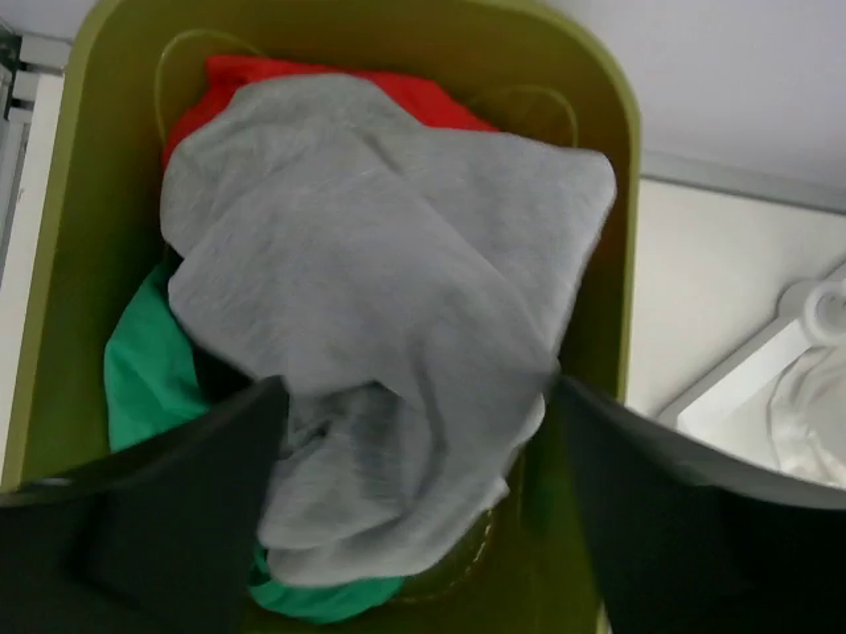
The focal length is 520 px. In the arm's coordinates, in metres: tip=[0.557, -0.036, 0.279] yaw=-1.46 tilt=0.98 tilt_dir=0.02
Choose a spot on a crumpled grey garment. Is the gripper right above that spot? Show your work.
Crumpled grey garment: pixel (384, 278)
Spot straight below the gripper: (408, 382)
Error right in the image ≈ -0.009 m
Error up in the image ≈ 0.038 m
Image right, in the arm's axes = (cos(yaw), sin(yaw)) = (cos(-1.46), sin(-1.46)) = (0.111, -0.994)
Image up, in the arm's axes = (-sin(yaw), cos(yaw)) = (0.994, 0.111)
Move = error right · image right + error up · image up = -0.009 · (0.111, -0.994) + 0.038 · (0.994, 0.111) = (0.037, 0.013) m
Target = tip + move = (0.557, -0.036) + (0.037, 0.013) = (0.594, -0.023) m
Length of the move = √(0.037² + 0.013²) = 0.039 m
Lined up (within 0.02 m)? 0.039 ≥ 0.02, so no
